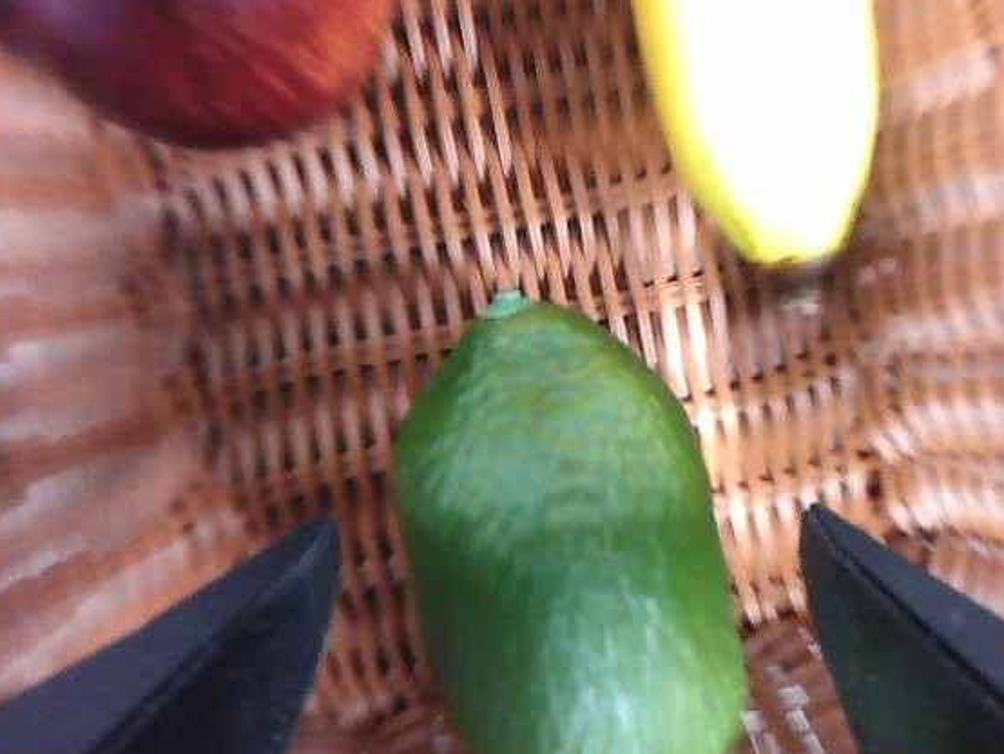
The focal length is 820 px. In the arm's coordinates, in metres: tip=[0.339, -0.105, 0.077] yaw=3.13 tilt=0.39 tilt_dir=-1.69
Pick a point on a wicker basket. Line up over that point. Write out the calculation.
Wicker basket: at (526, 171)
Going straight down, the gripper lands at: (580, 532)
Gap right in the image ~ -0.008 m
Gap up in the image ~ 0.066 m
Image right, in the arm's axes = (cos(yaw), sin(yaw)) = (cos(3.13), sin(3.13)) = (-1.000, 0.012)
Image up, in the arm's axes = (-sin(yaw), cos(yaw)) = (-0.012, -1.000)
Move = gap right * image right + gap up * image up = -0.008 * (-1.000, 0.012) + 0.066 * (-0.012, -1.000) = (0.007, -0.066) m
Goal = tip + move = (0.339, -0.105) + (0.007, -0.066) = (0.346, -0.171) m
Distance to move = sqrt(0.007**2 + (-0.066)**2) = 0.066 m
Lined up to begin with (within 0.02 m)? 0.066 >= 0.02, so no
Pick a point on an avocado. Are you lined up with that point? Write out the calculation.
Avocado: at (569, 553)
Going straight down, the gripper lands at: (580, 532)
Gap right in the image ~ -0.002 m
Gap up in the image ~ -0.002 m
Image right, in the arm's axes = (cos(yaw), sin(yaw)) = (cos(3.13), sin(3.13)) = (-1.000, 0.012)
Image up, in the arm's axes = (-sin(yaw), cos(yaw)) = (-0.012, -1.000)
Move = gap right * image right + gap up * image up = -0.002 * (-1.000, 0.012) + (-0.002) * (-0.012, -1.000) = (0.002, 0.002) m
Goal = tip + move = (0.339, -0.105) + (0.002, 0.002) = (0.341, -0.103) m
Distance to move = sqrt(0.002**2 + 0.002**2) = 0.003 m
Lined up (within 0.02 m)? 0.003 < 0.02, so yes
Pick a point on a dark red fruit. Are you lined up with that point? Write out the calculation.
Dark red fruit: at (182, 8)
Going straight down, the gripper lands at: (580, 532)
Gap right in the image ~ -0.054 m
Gap up in the image ~ 0.074 m
Image right, in the arm's axes = (cos(yaw), sin(yaw)) = (cos(3.13), sin(3.13)) = (-1.000, 0.012)
Image up, in the arm's axes = (-sin(yaw), cos(yaw)) = (-0.012, -1.000)
Move = gap right * image right + gap up * image up = -0.054 * (-1.000, 0.012) + 0.074 * (-0.012, -1.000) = (0.053, -0.075) m
Goal = tip + move = (0.339, -0.105) + (0.053, -0.075) = (0.392, -0.180) m
Distance to move = sqrt(0.053**2 + (-0.075)**2) = 0.092 m
Lined up (within 0.02 m)? 0.092 >= 0.02, so no
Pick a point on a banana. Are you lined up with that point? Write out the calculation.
Banana: at (751, 62)
Going straight down, the gripper lands at: (580, 532)
Gap right in the image ~ 0.029 m
Gap up in the image ~ 0.074 m
Image right, in the arm's axes = (cos(yaw), sin(yaw)) = (cos(3.13), sin(3.13)) = (-1.000, 0.012)
Image up, in the arm's axes = (-sin(yaw), cos(yaw)) = (-0.012, -1.000)
Move = gap right * image right + gap up * image up = 0.029 * (-1.000, 0.012) + 0.074 * (-0.012, -1.000) = (-0.030, -0.074) m
Goal = tip + move = (0.339, -0.105) + (-0.030, -0.074) = (0.309, -0.179) m
Distance to move = sqrt((-0.030)**2 + (-0.074)**2) = 0.080 m
Lined up (within 0.02 m)? 0.080 >= 0.02, so no
